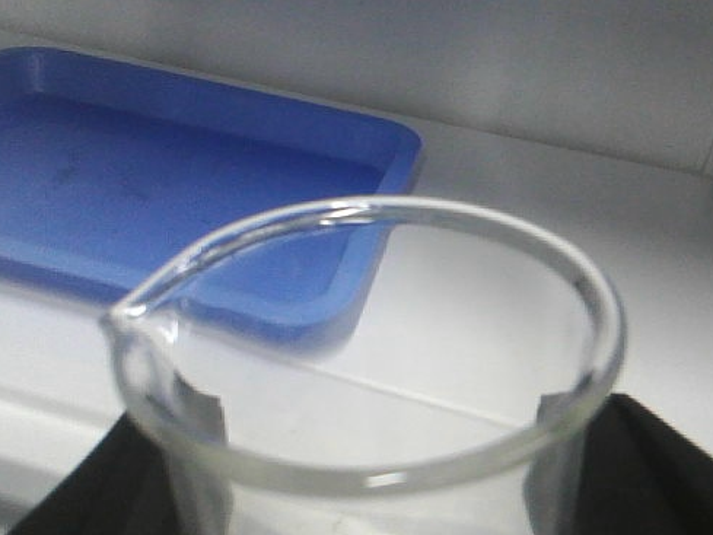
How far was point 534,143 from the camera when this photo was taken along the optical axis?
61.3 cm

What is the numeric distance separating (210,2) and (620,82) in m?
0.355

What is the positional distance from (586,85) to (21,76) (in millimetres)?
442

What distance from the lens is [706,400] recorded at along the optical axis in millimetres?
349

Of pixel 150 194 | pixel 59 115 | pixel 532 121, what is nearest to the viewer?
pixel 150 194

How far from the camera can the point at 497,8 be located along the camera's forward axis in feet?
1.889

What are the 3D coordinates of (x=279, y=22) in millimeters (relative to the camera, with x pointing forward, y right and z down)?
(628, -67, -213)

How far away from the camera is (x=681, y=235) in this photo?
497mm

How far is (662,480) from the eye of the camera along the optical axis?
84 millimetres

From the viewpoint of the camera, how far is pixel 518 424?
29.8 centimetres

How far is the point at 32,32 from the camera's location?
0.696m

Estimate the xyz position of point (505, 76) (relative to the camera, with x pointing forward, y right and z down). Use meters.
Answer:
(0.600, 0.125, -0.161)

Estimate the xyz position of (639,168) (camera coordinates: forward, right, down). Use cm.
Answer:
(59.3, 23.5, -8.3)

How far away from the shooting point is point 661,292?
0.429 meters

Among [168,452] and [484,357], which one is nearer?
[168,452]

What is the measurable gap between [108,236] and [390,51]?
1.033 ft

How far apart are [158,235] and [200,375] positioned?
0.312m

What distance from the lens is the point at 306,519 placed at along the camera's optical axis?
0.267 ft

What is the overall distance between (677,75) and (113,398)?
48.6cm

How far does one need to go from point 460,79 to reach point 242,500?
0.569m

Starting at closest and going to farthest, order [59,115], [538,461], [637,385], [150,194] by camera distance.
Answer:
[538,461] → [637,385] → [150,194] → [59,115]

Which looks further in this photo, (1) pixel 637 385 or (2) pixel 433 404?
(1) pixel 637 385

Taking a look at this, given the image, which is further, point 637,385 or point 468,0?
point 468,0
